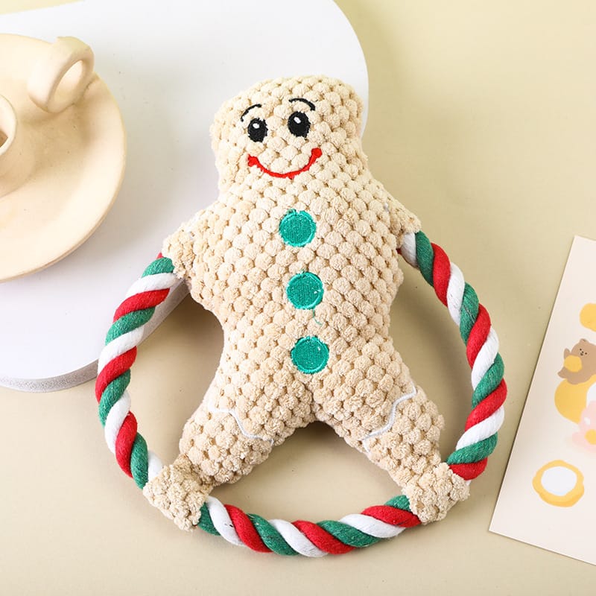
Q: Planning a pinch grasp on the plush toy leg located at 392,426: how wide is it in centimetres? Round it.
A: 4
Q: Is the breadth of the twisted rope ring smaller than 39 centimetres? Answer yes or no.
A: yes
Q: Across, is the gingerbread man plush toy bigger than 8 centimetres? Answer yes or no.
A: yes
